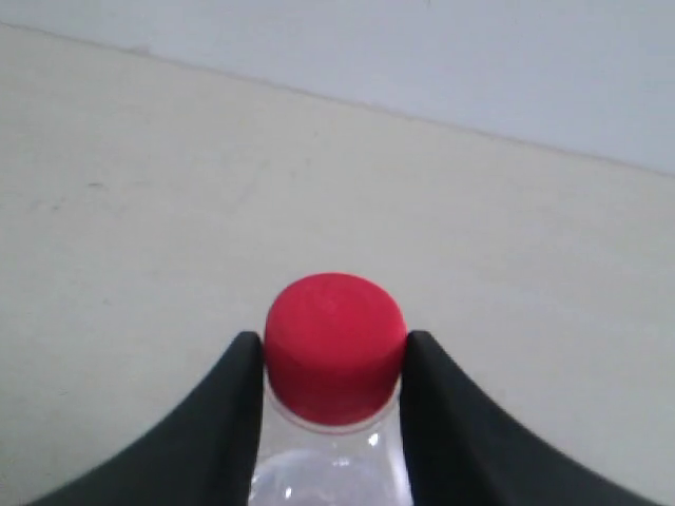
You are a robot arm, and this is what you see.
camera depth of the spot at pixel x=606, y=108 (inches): 14.2
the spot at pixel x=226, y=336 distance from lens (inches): 12.9
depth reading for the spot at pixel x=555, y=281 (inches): 13.9
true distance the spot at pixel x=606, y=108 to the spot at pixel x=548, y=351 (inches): 6.8
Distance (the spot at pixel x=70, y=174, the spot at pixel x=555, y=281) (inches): 13.6
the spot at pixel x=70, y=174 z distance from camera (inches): 14.7
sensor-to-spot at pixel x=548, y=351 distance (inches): 13.1
